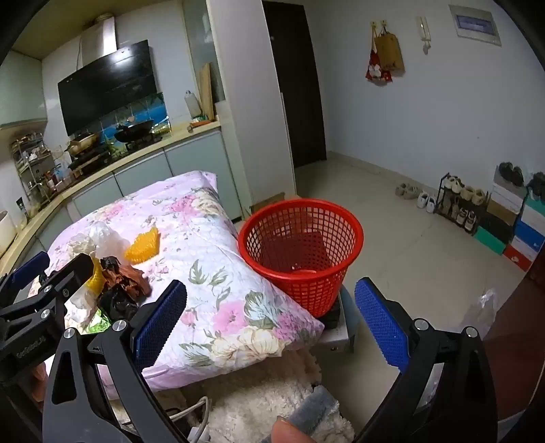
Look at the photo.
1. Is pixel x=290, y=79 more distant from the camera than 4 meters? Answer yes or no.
No
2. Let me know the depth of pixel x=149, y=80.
Estimated at 1.12 meters.
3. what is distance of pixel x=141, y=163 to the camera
I'd say 1.06 meters.
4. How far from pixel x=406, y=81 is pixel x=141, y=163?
approx 2.04 meters
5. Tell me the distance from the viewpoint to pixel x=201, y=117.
Somewhere near 1.46 meters.
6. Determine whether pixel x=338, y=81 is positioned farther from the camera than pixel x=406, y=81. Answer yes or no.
Yes
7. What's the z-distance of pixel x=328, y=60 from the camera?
That's 1.66 meters.
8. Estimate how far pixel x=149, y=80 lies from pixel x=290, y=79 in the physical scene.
approx 1.40 meters
